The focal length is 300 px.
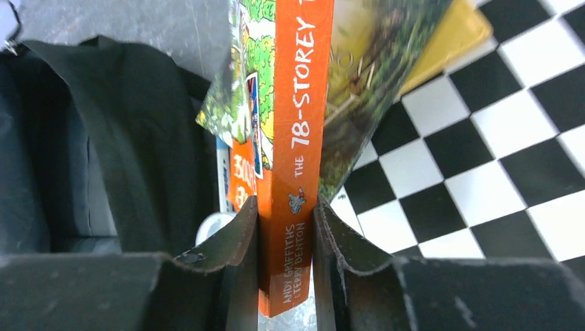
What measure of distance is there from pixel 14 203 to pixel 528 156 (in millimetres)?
482

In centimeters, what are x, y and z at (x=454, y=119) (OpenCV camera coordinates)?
(12.4, -3.6, 22.4)

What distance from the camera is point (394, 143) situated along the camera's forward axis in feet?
0.80

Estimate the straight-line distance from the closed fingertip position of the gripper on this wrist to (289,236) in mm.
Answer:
31

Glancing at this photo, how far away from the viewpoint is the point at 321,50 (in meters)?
0.10

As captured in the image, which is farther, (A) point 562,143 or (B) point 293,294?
(A) point 562,143

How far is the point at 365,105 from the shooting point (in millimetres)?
205

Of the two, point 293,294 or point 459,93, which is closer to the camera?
point 293,294

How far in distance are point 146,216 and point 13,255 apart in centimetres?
17.2

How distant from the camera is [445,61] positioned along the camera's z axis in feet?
0.74

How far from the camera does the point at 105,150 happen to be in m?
0.26

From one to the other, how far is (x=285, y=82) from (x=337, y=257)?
5.9cm

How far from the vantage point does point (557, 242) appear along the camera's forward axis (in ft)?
0.62

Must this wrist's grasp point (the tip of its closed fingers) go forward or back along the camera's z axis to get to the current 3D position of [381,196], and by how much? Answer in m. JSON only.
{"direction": "forward", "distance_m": 0.095}

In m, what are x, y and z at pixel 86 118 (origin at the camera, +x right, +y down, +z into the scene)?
(-0.175, -0.041, 0.254)

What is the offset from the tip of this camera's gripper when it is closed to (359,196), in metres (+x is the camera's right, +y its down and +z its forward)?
(0.060, 0.008, 0.103)

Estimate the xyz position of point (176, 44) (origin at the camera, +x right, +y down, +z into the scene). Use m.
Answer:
(-0.149, -0.158, 0.384)

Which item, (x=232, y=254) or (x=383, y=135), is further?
(x=383, y=135)

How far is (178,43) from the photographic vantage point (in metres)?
0.38

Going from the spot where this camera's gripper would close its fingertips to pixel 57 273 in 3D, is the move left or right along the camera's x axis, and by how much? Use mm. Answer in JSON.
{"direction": "left", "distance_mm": 24}

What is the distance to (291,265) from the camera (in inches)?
4.97

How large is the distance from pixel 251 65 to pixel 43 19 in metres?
0.70

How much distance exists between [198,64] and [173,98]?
6.8cm

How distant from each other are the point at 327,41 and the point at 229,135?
0.560 feet

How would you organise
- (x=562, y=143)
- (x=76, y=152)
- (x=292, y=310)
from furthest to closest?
(x=76, y=152)
(x=292, y=310)
(x=562, y=143)

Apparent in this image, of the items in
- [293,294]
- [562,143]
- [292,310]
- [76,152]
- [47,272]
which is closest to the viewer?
[47,272]

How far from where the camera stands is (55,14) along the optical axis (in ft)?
1.81
